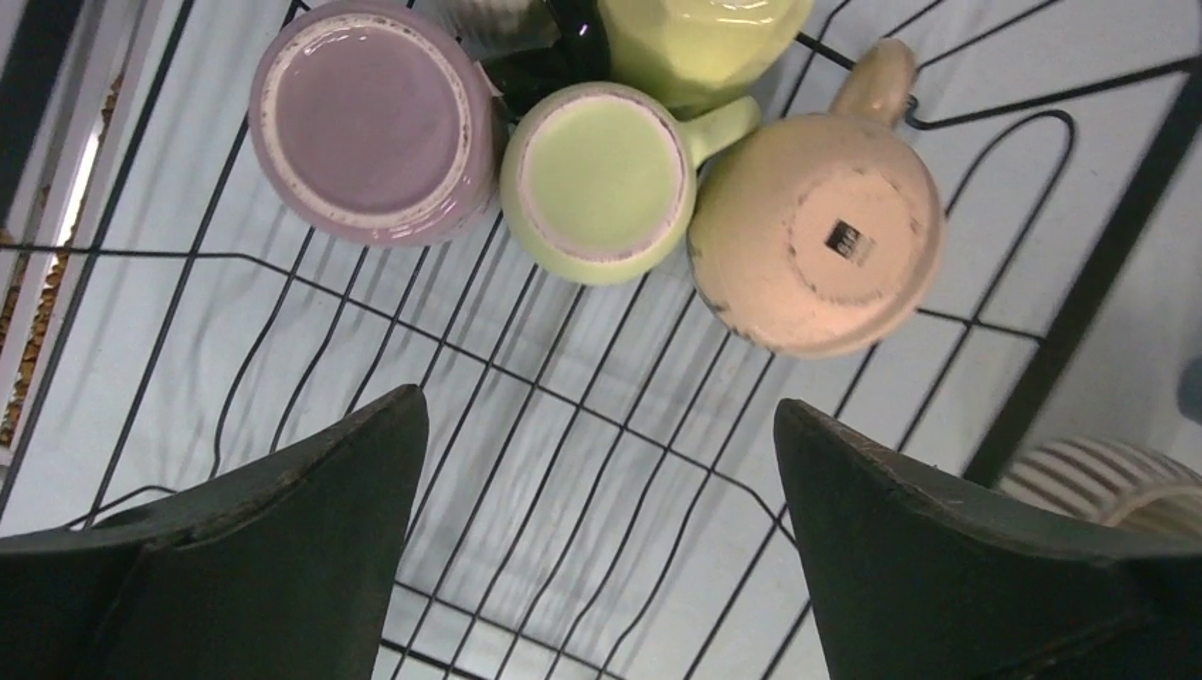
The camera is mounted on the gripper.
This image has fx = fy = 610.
- Going by the image alone, is the dish rack at (1094, 262) on the right or the left of the tan cup at (815, 234)?
- Right.
- To be placed on the lilac cup at (372, 121), does the tan cup at (815, 234) have to go down or up in the frame?
- Up.
- In the photo, is the lilac cup at (372, 121) further right or further left than the green cup at (603, 177)?
- Left.
- width of the tan cup at (815, 234) less than 4cm?
- Nope.
- In the image, is the lilac cup at (372, 121) down or up with respect to the dish rack at (1094, 262)?
- Up.
